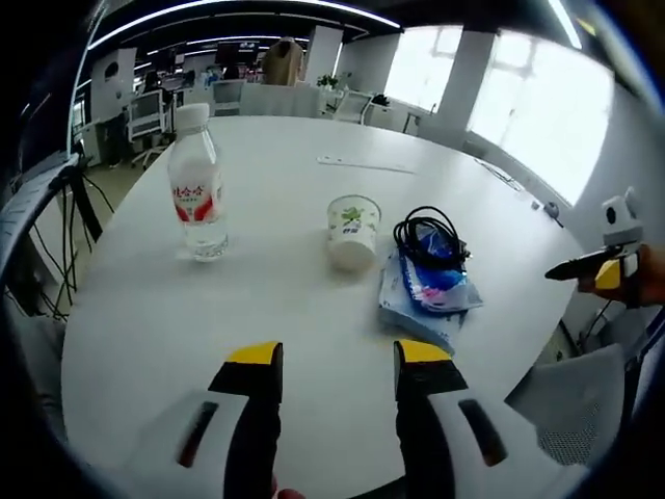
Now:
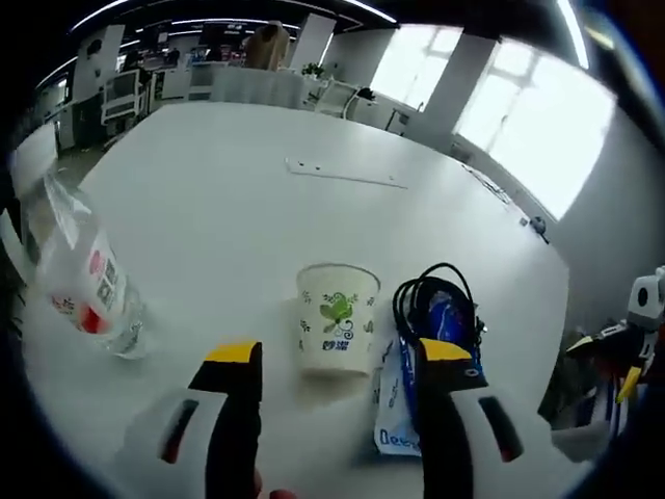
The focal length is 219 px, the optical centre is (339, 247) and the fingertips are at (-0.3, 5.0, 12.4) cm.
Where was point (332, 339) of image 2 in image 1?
[348, 227]
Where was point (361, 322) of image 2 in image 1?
[366, 221]
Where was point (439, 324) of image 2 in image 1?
[428, 244]
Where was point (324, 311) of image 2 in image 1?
[344, 216]
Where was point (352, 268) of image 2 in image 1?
[362, 198]
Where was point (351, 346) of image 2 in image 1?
[360, 231]
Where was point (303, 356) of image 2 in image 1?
[331, 242]
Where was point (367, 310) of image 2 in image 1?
[370, 217]
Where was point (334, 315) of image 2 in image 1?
[349, 217]
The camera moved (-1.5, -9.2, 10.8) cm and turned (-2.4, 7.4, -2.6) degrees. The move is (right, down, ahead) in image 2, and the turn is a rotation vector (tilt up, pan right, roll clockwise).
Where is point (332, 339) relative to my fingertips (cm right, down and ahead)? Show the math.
Match in image 1: (348, 227)
Lens distortion: small
Without the rotation = (348, 227) rotated by (2.4, -7.4, 2.6) degrees = (321, 217)
Disparity in y = 217 - 339 = -122 px
Pixels from centre = 217 - 247 = -30 px
Depth = (focal length * move down - pixels from centre * move ahead) / disparity = (219 * (-9.2) - (-30) * 10.8) / (-122) = (-2014.8 - (-324)) / (-122) = -1690.8 / (-122) = 13.9 cm
Right of the camera: about -0.5 cm
Down from the camera: about 6.2 cm
From the fingertips = (right, down, depth) - fingertips = (-0.5, 6.2, 13.9) - (-0.3, 5.0, 12.4) = (-0.2, 1.2, 1.5) cm
Between the fingers? maybe
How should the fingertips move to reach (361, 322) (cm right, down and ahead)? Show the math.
Match in image 1: (366, 221)
Lens distortion: small
Without the rotation = (366, 221) rotated by (2.4, -7.4, 2.6) degrees = (339, 212)
Disparity in y = 212 - 322 = -110 px
Pixels from centre = 212 - 247 = -35 px
Depth = (focal length * move down - pixels from centre * move ahead) / disparity = (219 * (-9.2) - (-35) * 10.8) / (-110) = (-2014.8 - (-378)) / (-110) = -1636.8 / (-110) = 14.9 cm
Right of the camera: about 1.5 cm
Down from the camera: about 5.3 cm
From the fingertips = (right, down, depth) - fingertips = (1.5, 5.3, 14.9) - (-0.3, 5.0, 12.4) = (1.8, 0.3, 2.5) cm
Between the fingers? no
